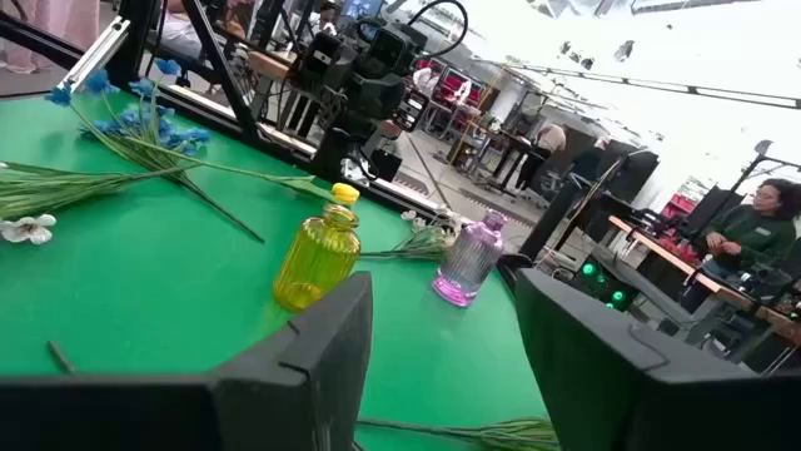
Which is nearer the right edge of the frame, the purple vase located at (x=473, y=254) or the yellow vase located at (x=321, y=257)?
The purple vase.
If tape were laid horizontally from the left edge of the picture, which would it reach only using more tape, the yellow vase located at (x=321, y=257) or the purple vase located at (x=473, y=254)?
The purple vase.
